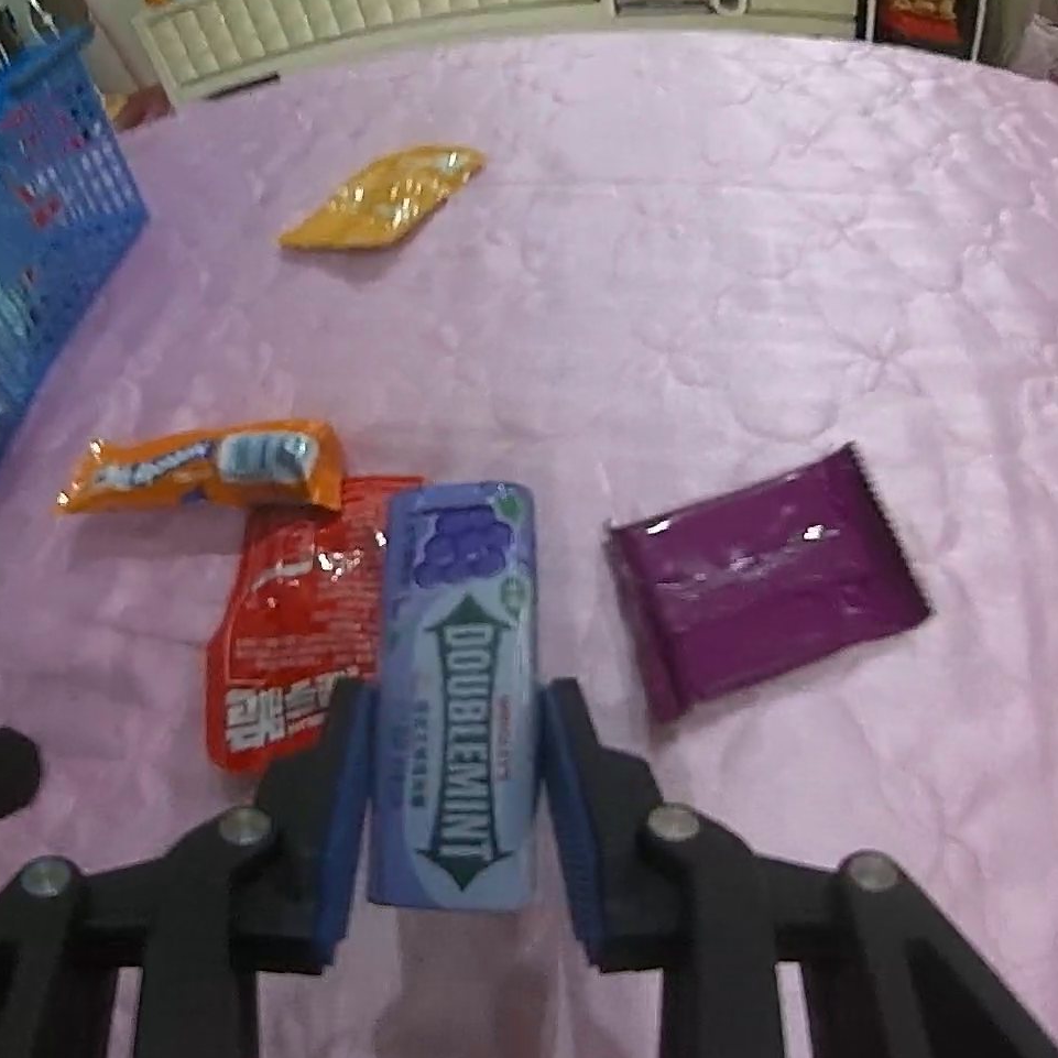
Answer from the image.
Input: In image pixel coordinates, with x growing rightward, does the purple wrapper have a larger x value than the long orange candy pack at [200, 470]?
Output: yes
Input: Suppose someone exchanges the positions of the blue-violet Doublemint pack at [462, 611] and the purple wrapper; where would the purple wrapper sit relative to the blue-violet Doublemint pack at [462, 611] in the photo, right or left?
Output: left
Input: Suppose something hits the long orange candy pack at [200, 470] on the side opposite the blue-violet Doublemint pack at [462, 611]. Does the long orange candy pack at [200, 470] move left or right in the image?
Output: right
